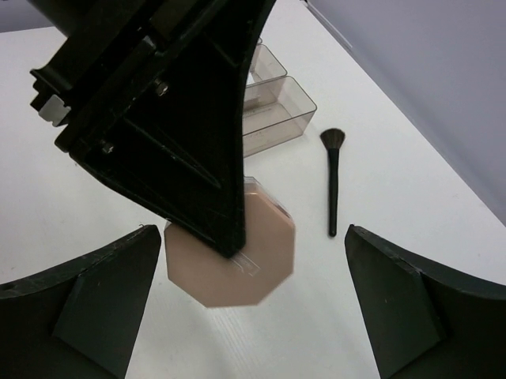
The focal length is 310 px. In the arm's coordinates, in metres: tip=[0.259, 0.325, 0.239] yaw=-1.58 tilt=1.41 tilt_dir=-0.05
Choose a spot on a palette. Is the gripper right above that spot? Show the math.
Palette: pixel (261, 264)
Spot straight below the gripper: (250, 231)
Offset right in the picture: about 0.008 m
Offset up in the picture: about -0.011 m
Picture right, in the arm's axes = (cos(yaw), sin(yaw)) = (cos(-1.58), sin(-1.58)) = (-0.009, -1.000)
Picture up, in the arm's axes = (-sin(yaw), cos(yaw)) = (1.000, -0.009)
Move = offset right * picture right + offset up * picture up = 0.008 * (-0.009, -1.000) + (-0.011) * (1.000, -0.009) = (-0.011, -0.008) m
Goal = tip + move = (0.259, 0.325) + (-0.011, -0.008) = (0.248, 0.317) m
Length of the move = sqrt((-0.011)^2 + (-0.008)^2) = 0.014 m
Lined up (within 0.02 m)? 0.014 < 0.02, so yes
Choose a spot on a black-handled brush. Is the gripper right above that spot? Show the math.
Black-handled brush: pixel (332, 185)
Spot straight below the gripper: (250, 231)
Offset right in the picture: about 0.170 m
Offset up in the picture: about 0.184 m
Picture right, in the arm's axes = (cos(yaw), sin(yaw)) = (cos(-1.58), sin(-1.58)) = (-0.009, -1.000)
Picture up, in the arm's axes = (-sin(yaw), cos(yaw)) = (1.000, -0.009)
Move = offset right * picture right + offset up * picture up = 0.170 * (-0.009, -1.000) + 0.184 * (1.000, -0.009) = (0.182, -0.172) m
Goal = tip + move = (0.259, 0.325) + (0.182, -0.172) = (0.441, 0.153) m
Length of the move = sqrt(0.182^2 + (-0.172)^2) = 0.250 m
Lined up (within 0.02 m)? 0.250 >= 0.02, so no
